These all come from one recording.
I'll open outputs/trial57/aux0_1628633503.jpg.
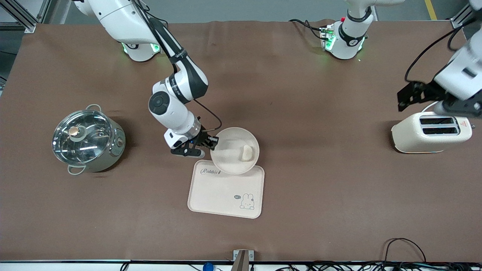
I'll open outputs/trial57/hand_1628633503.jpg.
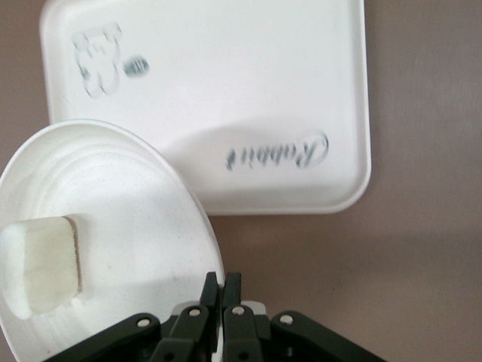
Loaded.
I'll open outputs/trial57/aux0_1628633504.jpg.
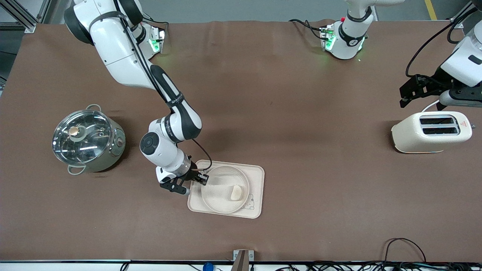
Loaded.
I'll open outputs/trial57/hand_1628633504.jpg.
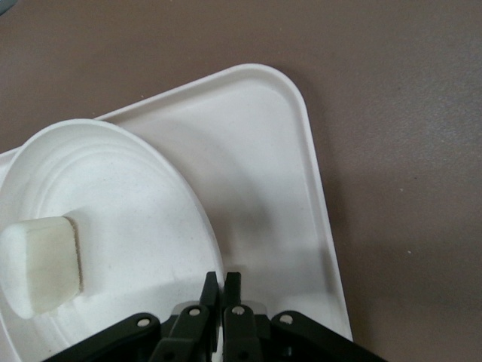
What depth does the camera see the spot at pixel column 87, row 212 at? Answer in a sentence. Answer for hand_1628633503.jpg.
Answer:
The range from the camera to the spot at pixel column 87, row 212 is 0.184 m.
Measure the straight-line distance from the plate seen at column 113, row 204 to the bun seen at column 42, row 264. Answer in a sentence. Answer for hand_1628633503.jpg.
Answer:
The vector from the plate seen at column 113, row 204 to the bun seen at column 42, row 264 has a length of 0.065 m.
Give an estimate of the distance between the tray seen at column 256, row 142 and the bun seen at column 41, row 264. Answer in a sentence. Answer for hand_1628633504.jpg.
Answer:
Between the tray seen at column 256, row 142 and the bun seen at column 41, row 264, the distance is 0.147 m.
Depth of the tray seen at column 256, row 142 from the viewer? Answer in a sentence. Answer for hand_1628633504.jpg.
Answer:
From the lens, the tray seen at column 256, row 142 is about 0.168 m away.
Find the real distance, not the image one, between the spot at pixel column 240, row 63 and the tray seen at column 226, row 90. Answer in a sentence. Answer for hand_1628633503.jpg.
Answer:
The tray seen at column 226, row 90 lies at a distance from the spot at pixel column 240, row 63 of about 0.025 m.
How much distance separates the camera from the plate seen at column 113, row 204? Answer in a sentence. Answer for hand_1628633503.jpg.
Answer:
The camera sees the plate seen at column 113, row 204 at a depth of 0.176 m.
